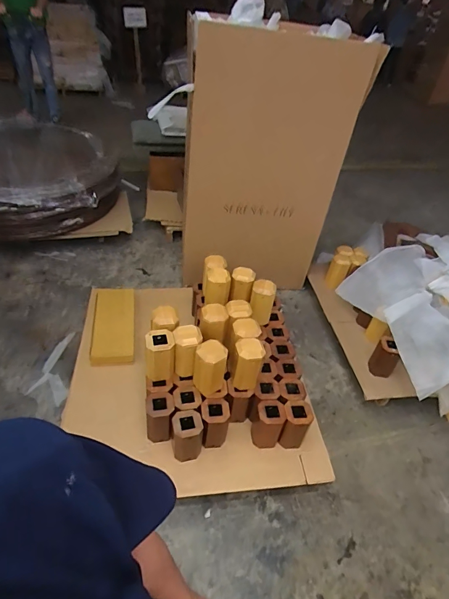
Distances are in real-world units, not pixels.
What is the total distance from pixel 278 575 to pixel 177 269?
1829 mm

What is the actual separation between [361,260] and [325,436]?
48.39 inches

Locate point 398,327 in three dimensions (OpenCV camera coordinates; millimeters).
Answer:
(836, 135, 1805)

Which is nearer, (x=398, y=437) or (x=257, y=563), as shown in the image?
(x=257, y=563)

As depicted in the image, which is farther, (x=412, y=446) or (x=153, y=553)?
(x=412, y=446)

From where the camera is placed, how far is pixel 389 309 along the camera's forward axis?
6.157ft

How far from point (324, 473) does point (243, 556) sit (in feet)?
1.323

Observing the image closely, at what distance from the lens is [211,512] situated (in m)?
1.390

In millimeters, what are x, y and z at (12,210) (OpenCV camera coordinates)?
(-1393, -586, 2464)

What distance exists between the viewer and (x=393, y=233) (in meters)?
2.426

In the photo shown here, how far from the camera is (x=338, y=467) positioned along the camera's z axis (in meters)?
1.560

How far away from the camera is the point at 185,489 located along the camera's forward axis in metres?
1.337

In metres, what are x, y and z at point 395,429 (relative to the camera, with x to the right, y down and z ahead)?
(0.791, 0.600, 1.733)

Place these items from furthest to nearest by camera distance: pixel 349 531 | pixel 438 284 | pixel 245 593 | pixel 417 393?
pixel 438 284, pixel 417 393, pixel 349 531, pixel 245 593

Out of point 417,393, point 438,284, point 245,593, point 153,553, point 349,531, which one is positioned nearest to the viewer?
point 153,553

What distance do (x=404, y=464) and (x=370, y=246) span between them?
1.372 m

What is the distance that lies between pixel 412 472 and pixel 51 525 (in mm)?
1745

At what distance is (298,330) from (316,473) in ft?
3.170

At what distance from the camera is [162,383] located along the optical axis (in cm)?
144.3

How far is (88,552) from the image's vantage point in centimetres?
22.4

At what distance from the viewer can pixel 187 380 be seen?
1.489m

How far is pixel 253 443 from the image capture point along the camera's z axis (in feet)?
4.909

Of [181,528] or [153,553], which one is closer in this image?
[153,553]
